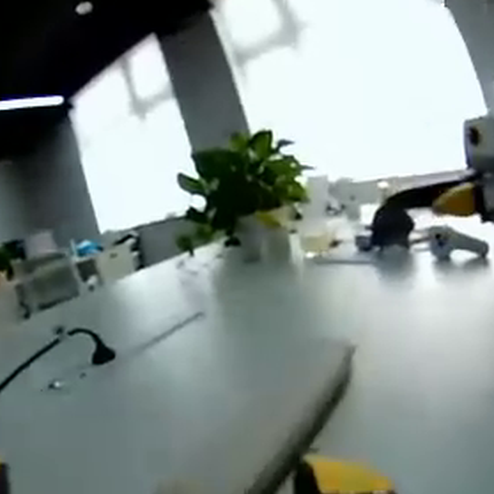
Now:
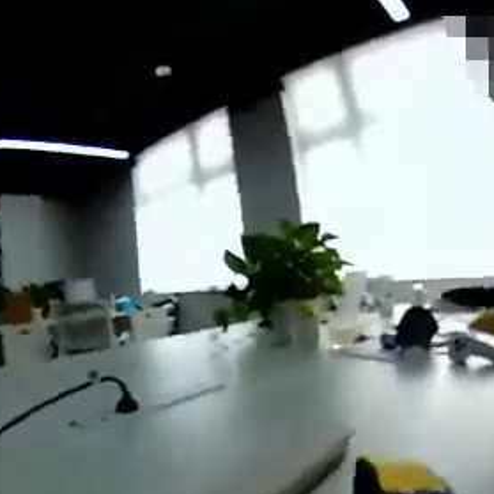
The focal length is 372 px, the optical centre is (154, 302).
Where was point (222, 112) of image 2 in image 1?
[151, 38]
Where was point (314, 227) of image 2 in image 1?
[266, 135]
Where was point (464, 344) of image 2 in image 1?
[446, 238]
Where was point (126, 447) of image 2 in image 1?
[112, 401]
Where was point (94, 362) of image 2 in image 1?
[63, 315]
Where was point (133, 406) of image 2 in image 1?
[109, 355]
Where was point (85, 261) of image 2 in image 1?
[39, 213]
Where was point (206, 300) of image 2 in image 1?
[166, 228]
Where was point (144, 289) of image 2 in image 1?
[102, 229]
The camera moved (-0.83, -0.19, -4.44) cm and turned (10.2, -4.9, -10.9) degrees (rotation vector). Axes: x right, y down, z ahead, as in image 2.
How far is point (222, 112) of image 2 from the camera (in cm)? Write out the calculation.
Same point in image 1: (151, 38)
Lens distortion: too large to triangulate
Depth by eye ≈ 335.3 cm
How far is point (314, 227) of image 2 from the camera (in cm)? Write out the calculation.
Same point in image 1: (266, 135)
Lens distortion: too large to triangulate
Depth by eye ≈ 98.7 cm
